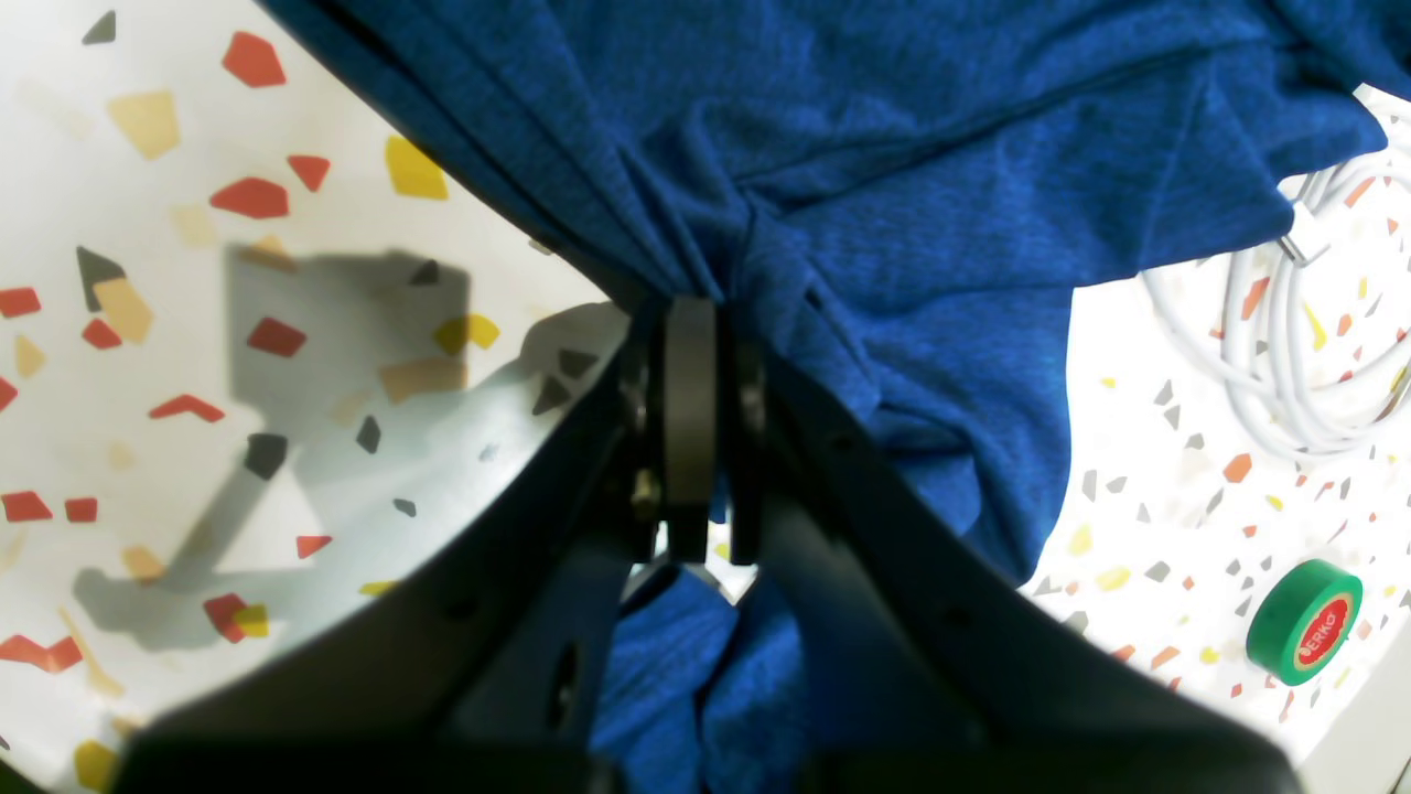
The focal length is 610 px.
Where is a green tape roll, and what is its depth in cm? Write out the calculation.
Location: (1305, 622)
Edges: (1268, 673), (1341, 568)
Span in pixels = sqrt((1341 - 1268)**2 + (673 - 568)**2) = 128 px
Actual span ~ 5.2 cm
Depth = focal length * actual span / span in pixels = 610 * 5.2 / 128 = 24.8 cm
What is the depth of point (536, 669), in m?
0.062
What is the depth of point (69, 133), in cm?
10.3
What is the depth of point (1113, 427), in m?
0.191
